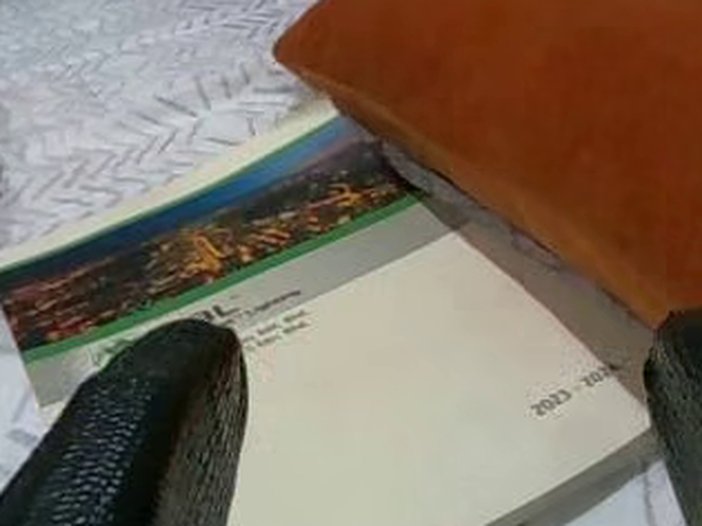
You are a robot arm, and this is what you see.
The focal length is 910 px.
Query: What is the distance between the point at <118, 391> and the point at <72, 325>, measured point to point?
(A) 332 millimeters
(B) 168 millimeters
Result: A
Query: Depth of the point at <243, 100> from the viewer?
(A) 939 millimeters
(B) 1448 millimeters
(C) 2233 millimeters
(D) 608 millimeters
Result: D
Query: So how far away from us is the point at <585, 460> in this picture?
(A) 280 millimeters
(B) 132 millimeters
Result: A
Query: Which of the two, the point at <423, 322> or the point at <118, 391>, is further from the camera?
(A) the point at <118, 391>
(B) the point at <423, 322>
Result: B
